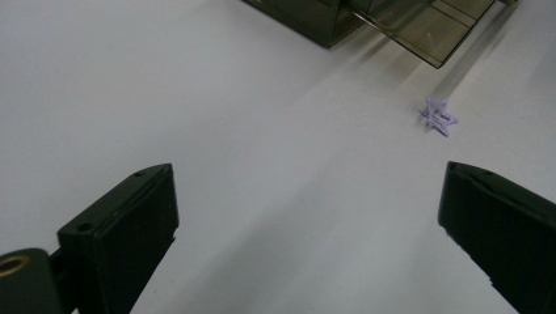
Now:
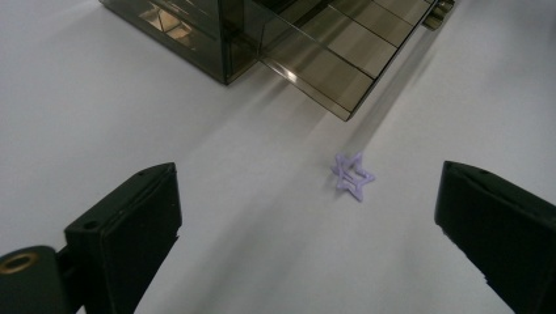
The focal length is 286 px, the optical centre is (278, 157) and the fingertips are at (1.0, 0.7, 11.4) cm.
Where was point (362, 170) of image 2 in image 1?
[447, 114]
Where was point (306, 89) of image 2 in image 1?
[404, 43]
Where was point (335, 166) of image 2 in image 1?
[425, 107]
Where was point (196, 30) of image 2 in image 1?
[311, 1]
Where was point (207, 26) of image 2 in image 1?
out of view
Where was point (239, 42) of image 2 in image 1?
[348, 8]
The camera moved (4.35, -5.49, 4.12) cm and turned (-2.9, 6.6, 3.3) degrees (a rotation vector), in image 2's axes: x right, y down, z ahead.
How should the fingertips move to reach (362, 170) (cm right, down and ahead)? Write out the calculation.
Same point in image 1: (447, 114)
Lens distortion: small
With the camera's turn undone = (447, 114) rotated by (2.9, -6.6, -3.3) degrees = (404, 94)
Shift in y = 94 - 170 = -76 px
Pixels from centre = 94 - 157 = -63 px
Depth = (focal length * move down - pixels from centre * move ahead) / shift = (286 * (-5.49) - (-63) * 4.12) / (-76) = (-1570.14 - (-259.56)) / (-76) = -1310.58 / (-76) = 17.2 cm
Right of the camera = (x - centre x) * depth / focal length = (362 - 278) * 17.2 / 286 = 5.1 cm
Down from the camera = (y - centre y) * depth / focal length = (170 - 157) * 17.2 / 286 = 0.8 cm
Offset = (right, down, depth) - fingertips = (5.1, 0.8, 17.2) - (1.0, 0.7, 11.4) = (4.1, 0.1, 5.8) cm
Would closing now pinch that exact spot? no
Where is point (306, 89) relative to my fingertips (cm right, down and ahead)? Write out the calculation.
Same point in image 1: (404, 43)
Lens distortion: small
With the camera's turn undone = (404, 43) rotated by (2.9, -6.6, -3.3) degrees = (362, 25)
Shift in y = 25 - 89 = -64 px
Pixels from centre = 25 - 157 = -132 px
Depth = (focal length * move down - pixels from centre * move ahead) / shift = (286 * (-5.49) - (-132) * 4.12) / (-64) = (-1570.14 - (-543.84)) / (-64) = -1026.3 / (-64) = 16.0 cm
Right of the camera = (x - centre x) * depth / focal length = (306 - 278) * 16.0 / 286 = 1.6 cm
Down from the camera = (y - centre y) * depth / focal length = (89 - 157) * 16.0 / 286 = -3.8 cm
Offset = (right, down, depth) - fingertips = (1.6, -3.8, 16.0) - (1.0, 0.7, 11.4) = (0.6, -4.5, 4.6) cm
Would closing now pinch that exact spot? no
